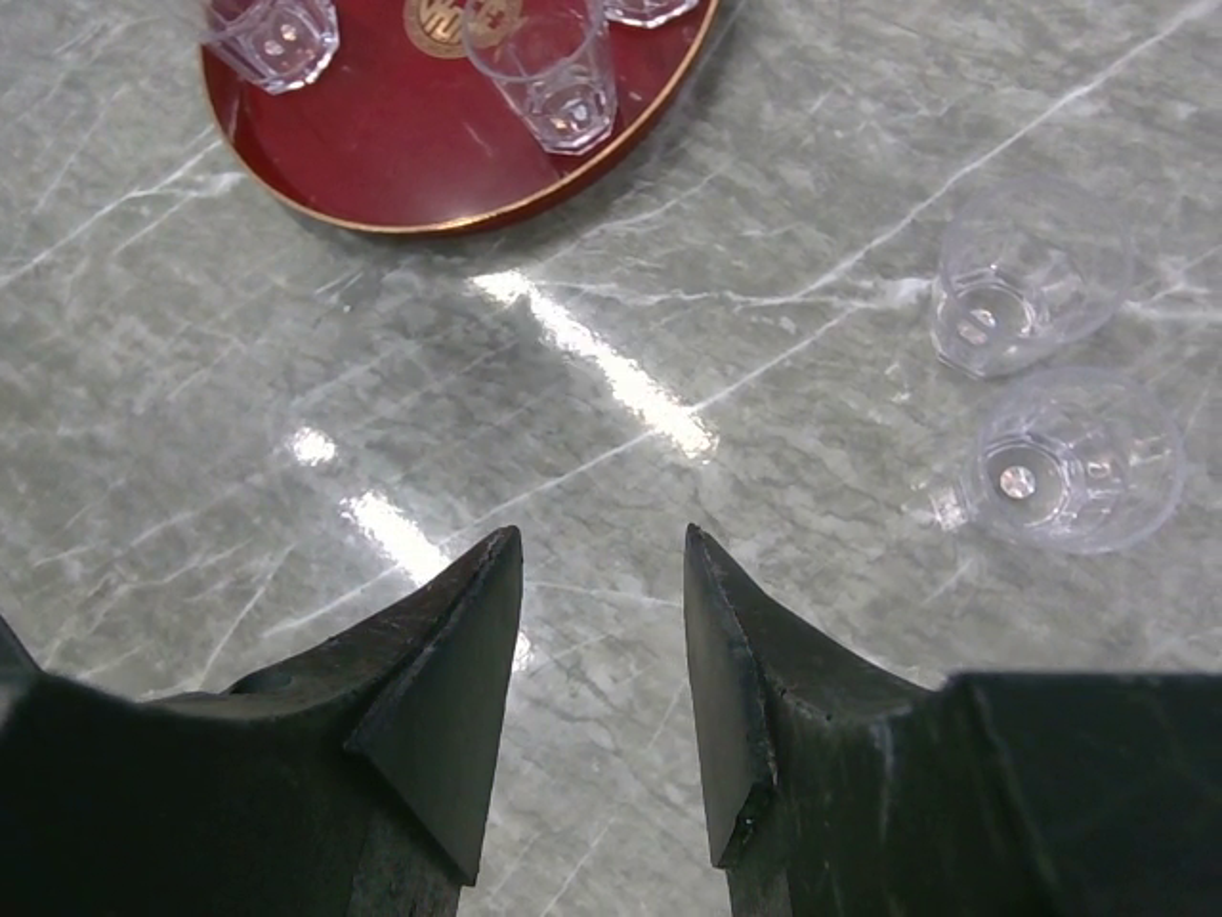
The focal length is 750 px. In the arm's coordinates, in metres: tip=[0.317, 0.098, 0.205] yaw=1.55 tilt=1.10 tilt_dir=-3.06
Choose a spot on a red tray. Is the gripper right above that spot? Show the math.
Red tray: at (405, 144)
Where the gripper would land: (704, 586)
Gap right in the image ≈ -0.158 m
Gap up in the image ≈ 0.238 m
Image right, in the arm's axes = (cos(yaw), sin(yaw)) = (cos(1.55), sin(1.55)) = (0.021, 1.000)
Image up, in the arm's axes = (-sin(yaw), cos(yaw)) = (-1.000, 0.021)
Move = gap right × image right + gap up × image up = -0.158 × (0.021, 1.000) + 0.238 × (-1.000, 0.021) = (-0.241, -0.153) m
New position = tip + move = (0.317, 0.098) + (-0.241, -0.153) = (0.076, -0.055) m
Length of the move = √((-0.241)² + (-0.153)²) = 0.285 m
Lined up (within 0.02 m)? 0.285 ≥ 0.02, so no
